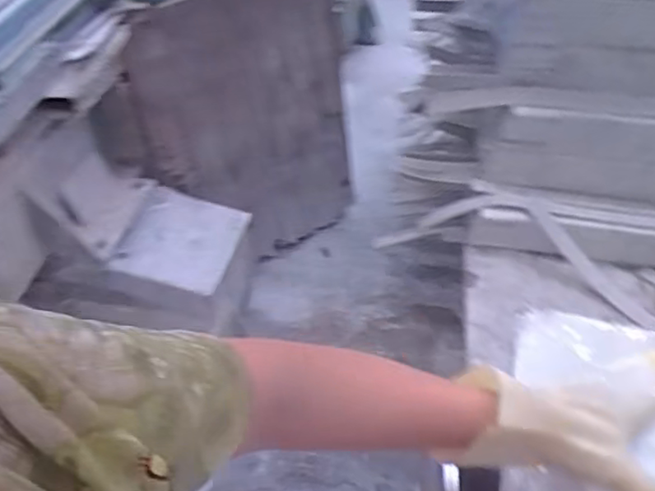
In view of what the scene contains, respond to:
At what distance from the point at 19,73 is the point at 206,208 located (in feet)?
1.560

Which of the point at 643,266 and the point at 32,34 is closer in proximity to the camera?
the point at 32,34

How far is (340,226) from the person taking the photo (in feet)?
6.345

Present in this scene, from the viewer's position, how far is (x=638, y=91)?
137.0 cm

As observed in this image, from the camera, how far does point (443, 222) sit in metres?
1.541

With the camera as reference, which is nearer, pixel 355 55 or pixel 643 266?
pixel 643 266

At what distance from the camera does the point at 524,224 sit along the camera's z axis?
1440mm

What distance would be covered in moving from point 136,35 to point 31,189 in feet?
1.198

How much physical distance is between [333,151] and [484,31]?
0.529m

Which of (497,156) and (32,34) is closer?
(32,34)

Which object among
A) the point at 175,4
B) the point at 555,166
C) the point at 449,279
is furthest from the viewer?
the point at 449,279

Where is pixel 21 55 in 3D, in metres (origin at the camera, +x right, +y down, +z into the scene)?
(-0.565, -0.351, 1.173)

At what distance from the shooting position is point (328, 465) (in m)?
1.394

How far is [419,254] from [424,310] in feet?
0.561

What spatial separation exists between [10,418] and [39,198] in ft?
3.740

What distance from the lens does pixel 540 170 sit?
1.467 meters

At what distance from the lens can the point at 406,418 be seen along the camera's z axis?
0.421 meters

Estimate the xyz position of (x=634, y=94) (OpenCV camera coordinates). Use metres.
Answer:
(0.664, -0.327, 1.374)

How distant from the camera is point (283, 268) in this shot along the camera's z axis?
1828 mm

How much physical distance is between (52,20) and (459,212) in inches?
37.98

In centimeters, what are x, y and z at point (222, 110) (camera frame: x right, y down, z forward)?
(-24.9, -31.9, 150.4)

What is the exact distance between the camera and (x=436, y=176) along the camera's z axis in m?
1.581

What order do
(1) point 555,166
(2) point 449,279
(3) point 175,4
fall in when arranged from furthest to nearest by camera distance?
1. (2) point 449,279
2. (1) point 555,166
3. (3) point 175,4
